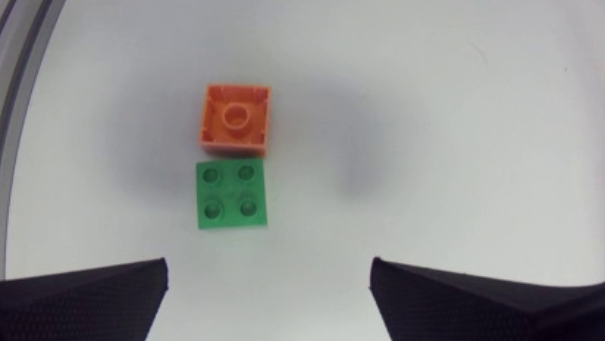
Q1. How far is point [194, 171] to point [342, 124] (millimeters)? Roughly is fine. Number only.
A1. 84

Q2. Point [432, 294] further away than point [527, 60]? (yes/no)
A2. No.

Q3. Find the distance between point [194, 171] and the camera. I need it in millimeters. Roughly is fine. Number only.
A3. 169

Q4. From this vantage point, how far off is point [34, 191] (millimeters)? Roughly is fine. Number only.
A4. 157

